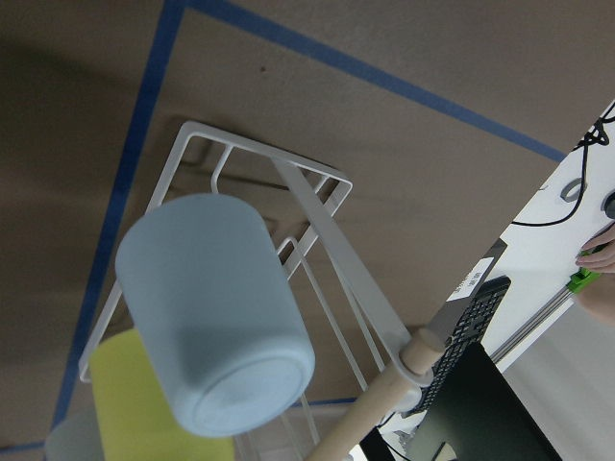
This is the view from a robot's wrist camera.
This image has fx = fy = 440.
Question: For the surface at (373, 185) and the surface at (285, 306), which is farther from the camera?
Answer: the surface at (373, 185)

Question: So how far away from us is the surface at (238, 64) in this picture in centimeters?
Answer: ~24.9 cm

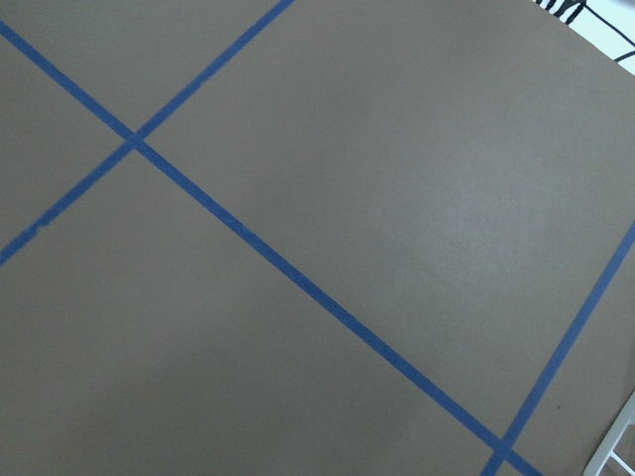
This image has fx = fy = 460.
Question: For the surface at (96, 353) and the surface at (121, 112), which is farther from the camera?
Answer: the surface at (121, 112)

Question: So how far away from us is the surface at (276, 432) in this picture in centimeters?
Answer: ~34.1 cm

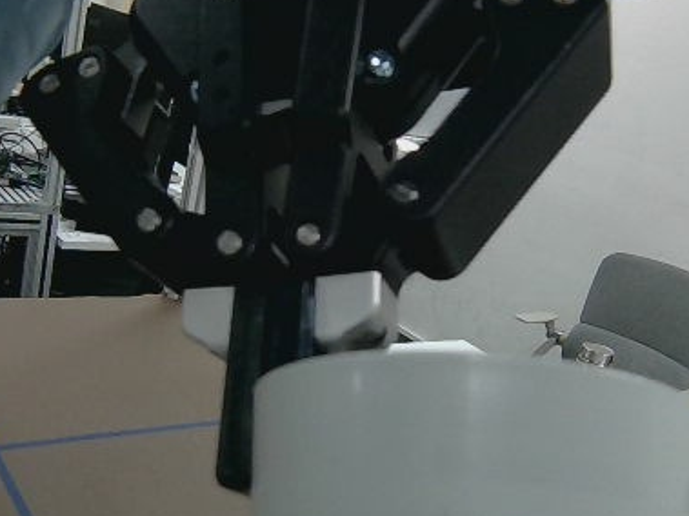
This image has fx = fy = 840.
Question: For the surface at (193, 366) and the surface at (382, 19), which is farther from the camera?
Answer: the surface at (193, 366)

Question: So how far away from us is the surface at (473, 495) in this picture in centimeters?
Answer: ~10.9 cm

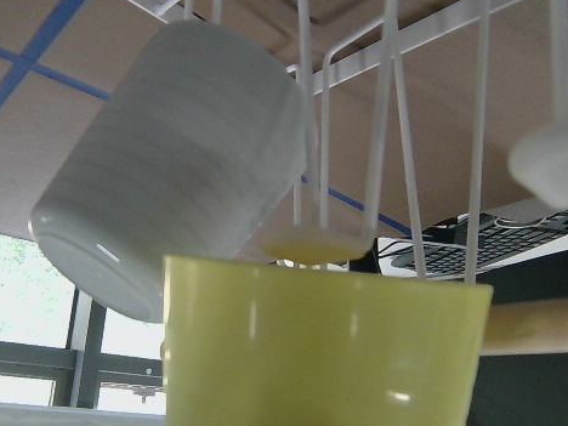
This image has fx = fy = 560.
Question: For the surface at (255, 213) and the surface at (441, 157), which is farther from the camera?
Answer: the surface at (441, 157)

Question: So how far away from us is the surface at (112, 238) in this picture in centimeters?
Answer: ~15.4 cm

